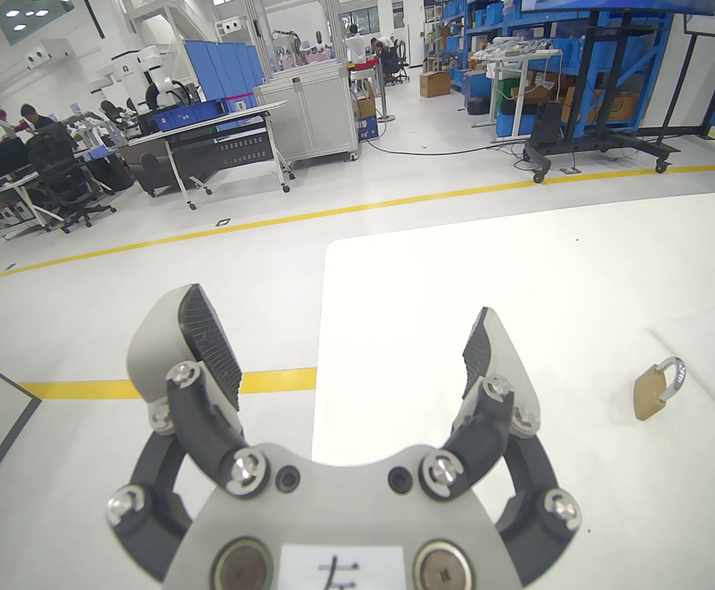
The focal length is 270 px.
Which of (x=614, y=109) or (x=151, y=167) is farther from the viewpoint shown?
(x=151, y=167)

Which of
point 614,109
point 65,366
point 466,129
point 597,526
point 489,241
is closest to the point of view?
point 597,526

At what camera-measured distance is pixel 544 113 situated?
1812 millimetres

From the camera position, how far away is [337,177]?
2740 mm

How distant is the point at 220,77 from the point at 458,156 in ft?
18.15

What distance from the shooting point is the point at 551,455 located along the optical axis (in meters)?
0.23

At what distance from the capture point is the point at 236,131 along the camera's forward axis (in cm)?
251.1

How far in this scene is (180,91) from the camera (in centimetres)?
304.3

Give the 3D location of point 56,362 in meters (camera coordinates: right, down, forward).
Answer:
(-1.825, 0.420, 1.542)

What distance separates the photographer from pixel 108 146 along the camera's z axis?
403.2 cm

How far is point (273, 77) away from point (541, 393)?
3.44 meters

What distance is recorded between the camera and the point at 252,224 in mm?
2329

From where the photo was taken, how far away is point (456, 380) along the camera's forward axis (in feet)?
0.95

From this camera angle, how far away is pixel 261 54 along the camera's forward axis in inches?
96.85

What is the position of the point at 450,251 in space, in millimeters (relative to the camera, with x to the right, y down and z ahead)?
(172, -74, 442)

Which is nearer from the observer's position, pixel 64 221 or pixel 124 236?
pixel 124 236

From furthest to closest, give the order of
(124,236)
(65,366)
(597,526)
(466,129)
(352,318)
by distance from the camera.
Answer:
(466,129)
(124,236)
(65,366)
(352,318)
(597,526)

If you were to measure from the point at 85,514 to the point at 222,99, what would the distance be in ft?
10.22

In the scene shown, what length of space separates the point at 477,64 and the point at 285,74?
3.27 meters

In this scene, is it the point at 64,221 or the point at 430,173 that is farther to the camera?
the point at 64,221

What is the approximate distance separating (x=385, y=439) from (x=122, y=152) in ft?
14.48

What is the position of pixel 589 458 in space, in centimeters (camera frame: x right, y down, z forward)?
(21.6, 14.5, 22.0)

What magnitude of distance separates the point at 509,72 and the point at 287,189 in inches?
108.47
